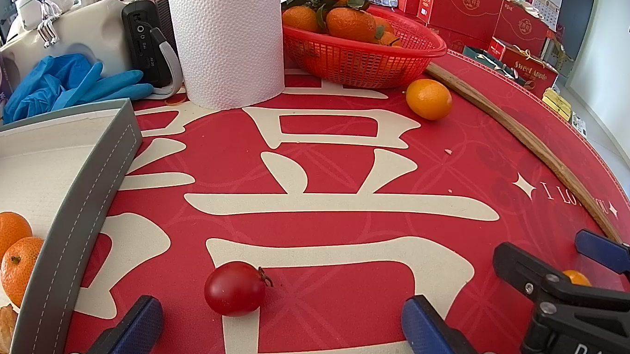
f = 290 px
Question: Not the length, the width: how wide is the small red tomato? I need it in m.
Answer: 0.022 metres

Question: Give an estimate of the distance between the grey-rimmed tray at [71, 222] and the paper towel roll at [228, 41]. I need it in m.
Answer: 0.142 metres

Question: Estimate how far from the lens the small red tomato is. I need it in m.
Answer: 0.100 metres

